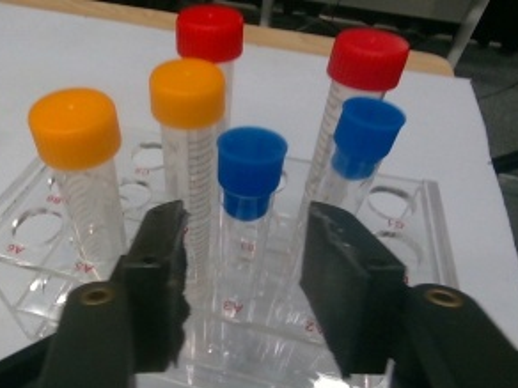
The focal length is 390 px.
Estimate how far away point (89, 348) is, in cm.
5.7
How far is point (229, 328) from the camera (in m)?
0.125
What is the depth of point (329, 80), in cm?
34.6
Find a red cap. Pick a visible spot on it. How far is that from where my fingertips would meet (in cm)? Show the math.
Where the fingertips would meet: pixel (237, 234), depth ~ 11.2 cm
Red cap: pixel (208, 22), depth ~ 11.4 cm
Ahead = object depth - fingertip depth = 11.4 - 11.2 = 0.2 cm
Right of the fingertips ~ -0.8 cm
Down from the fingertips ~ -6.3 cm
Straight-line distance = sqrt(ahead**2 + right**2 + down**2) = sqrt(0.2**2 + (-0.8)**2 + (-6.3)**2) = 6.4 cm
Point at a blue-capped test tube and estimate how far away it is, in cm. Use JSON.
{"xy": [252, 147], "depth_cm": 8.9}
